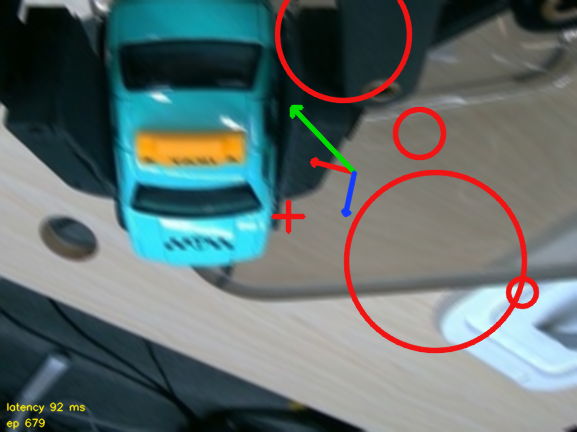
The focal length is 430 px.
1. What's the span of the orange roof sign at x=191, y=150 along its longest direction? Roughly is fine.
Roughly 2cm.
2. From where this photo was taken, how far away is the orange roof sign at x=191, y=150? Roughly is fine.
It's about 8cm away.
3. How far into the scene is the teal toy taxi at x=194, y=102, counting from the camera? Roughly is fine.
Somewhere near 8cm.
